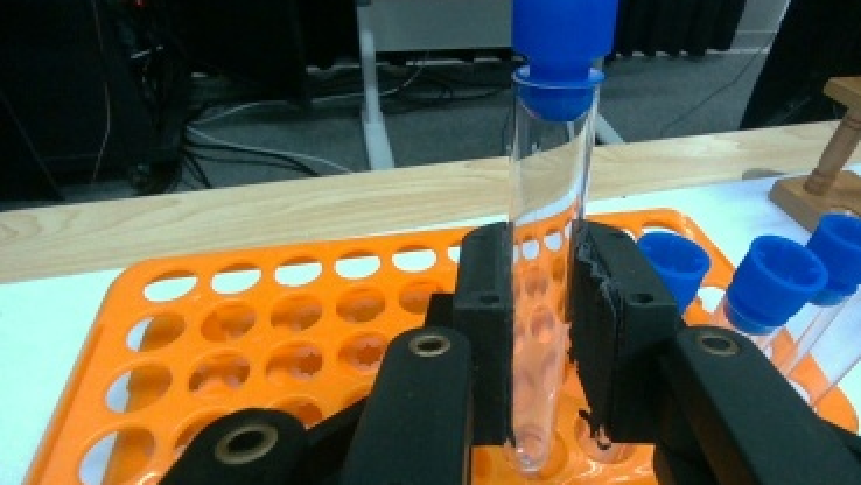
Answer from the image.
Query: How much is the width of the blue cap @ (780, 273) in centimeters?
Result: 1.5 centimeters
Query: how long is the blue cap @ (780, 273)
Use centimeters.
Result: 2.2 centimeters
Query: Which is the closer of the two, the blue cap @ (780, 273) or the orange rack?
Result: The blue cap
